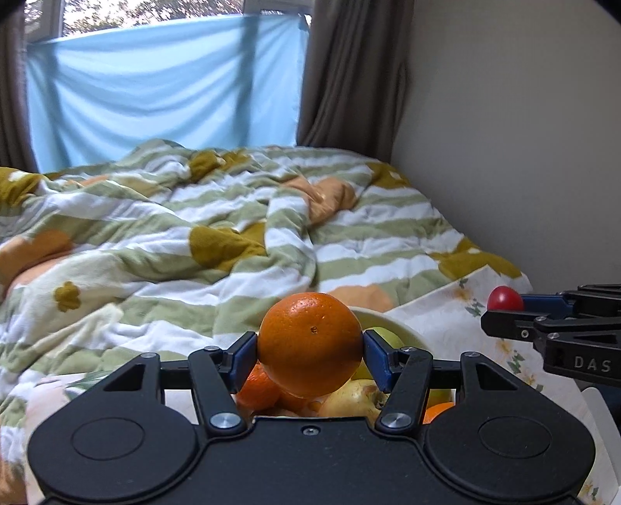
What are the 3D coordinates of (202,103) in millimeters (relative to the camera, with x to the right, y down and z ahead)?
(-475, -730, 1049)

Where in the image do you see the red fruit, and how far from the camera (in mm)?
(505, 298), 159 mm

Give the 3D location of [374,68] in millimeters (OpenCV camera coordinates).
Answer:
(274, -884, 1018)

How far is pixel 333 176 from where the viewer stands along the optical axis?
2.900ft

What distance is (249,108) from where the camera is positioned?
3.791 feet

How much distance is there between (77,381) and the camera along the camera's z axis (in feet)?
0.671

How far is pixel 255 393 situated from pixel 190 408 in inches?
2.93

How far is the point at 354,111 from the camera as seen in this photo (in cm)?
116.6

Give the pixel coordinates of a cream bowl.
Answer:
(409, 336)

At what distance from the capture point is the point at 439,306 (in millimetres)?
352

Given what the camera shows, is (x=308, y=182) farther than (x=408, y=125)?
No

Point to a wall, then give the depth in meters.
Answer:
(524,136), 0.619 meters

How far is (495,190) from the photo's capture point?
2.568 feet

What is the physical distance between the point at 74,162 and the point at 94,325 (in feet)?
3.418

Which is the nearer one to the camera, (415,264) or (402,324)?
(402,324)

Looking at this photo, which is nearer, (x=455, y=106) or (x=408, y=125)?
(x=455, y=106)

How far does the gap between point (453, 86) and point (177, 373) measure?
115.7cm

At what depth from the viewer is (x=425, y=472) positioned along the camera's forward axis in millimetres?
44

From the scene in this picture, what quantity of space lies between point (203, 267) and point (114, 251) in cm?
20.2

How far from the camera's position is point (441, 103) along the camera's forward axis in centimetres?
88.9
